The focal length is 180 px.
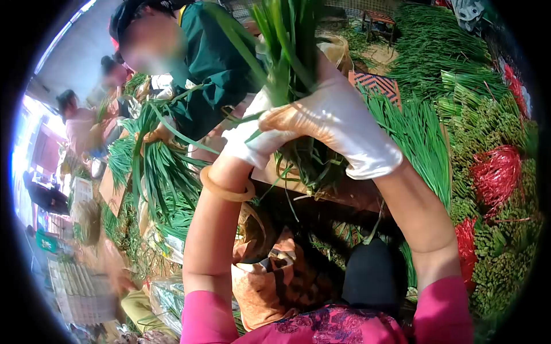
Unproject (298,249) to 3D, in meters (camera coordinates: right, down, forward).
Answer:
(0.066, 0.300, 0.639)

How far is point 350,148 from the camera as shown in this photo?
5.54 inches

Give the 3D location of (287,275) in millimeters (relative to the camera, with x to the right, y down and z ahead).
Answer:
(15, 271, 408)

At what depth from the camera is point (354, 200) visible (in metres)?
0.457

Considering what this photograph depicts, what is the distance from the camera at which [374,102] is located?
52.5 cm

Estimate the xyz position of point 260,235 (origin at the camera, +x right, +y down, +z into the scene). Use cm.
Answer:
(-7.9, 23.2, 61.7)

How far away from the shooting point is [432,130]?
0.440m

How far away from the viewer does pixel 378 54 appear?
117.6 centimetres

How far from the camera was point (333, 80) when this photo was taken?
0.129 metres

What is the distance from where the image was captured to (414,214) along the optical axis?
0.159 meters

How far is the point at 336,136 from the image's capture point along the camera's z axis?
13.9cm

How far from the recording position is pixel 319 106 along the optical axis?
134mm
